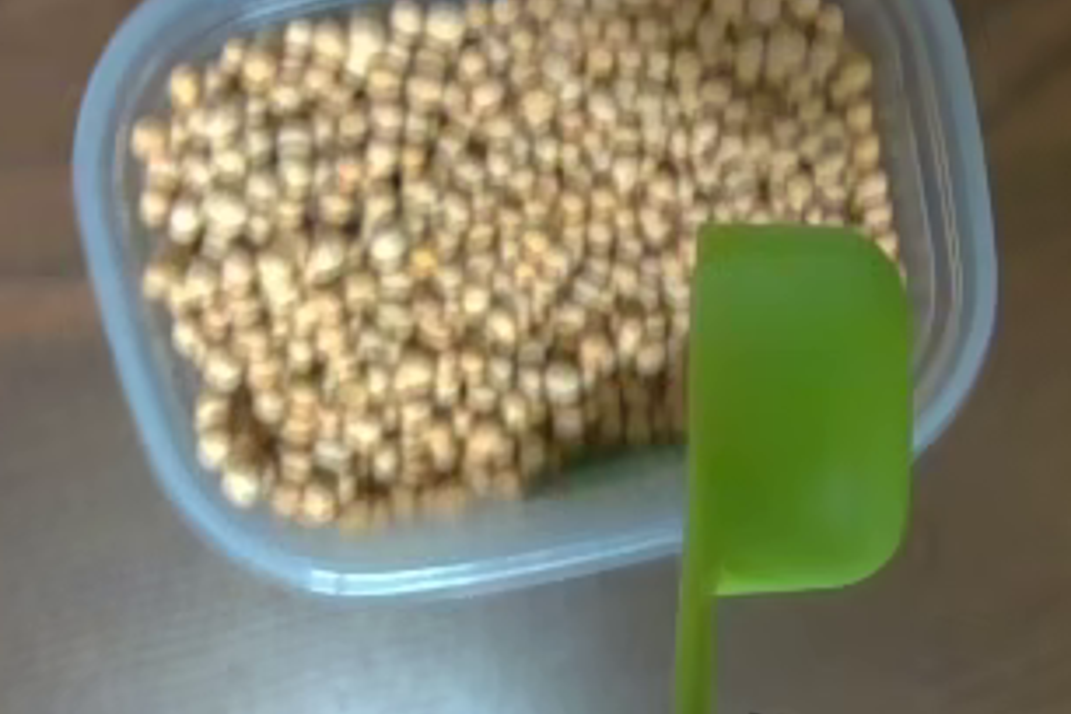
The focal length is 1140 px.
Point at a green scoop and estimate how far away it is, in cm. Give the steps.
Location: (803, 404)
Edge pixels: (687, 531), (901, 540)
Apparent span = √((901 − 687)² + (540 − 531)²) = 214 px
Physical span ≈ 2.1 cm
Distance = focal length × physical span ÷ apparent span = 1140 × 2.1 ÷ 214 = 11.2 cm
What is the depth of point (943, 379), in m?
0.21
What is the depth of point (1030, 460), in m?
0.30
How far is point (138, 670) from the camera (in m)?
0.28
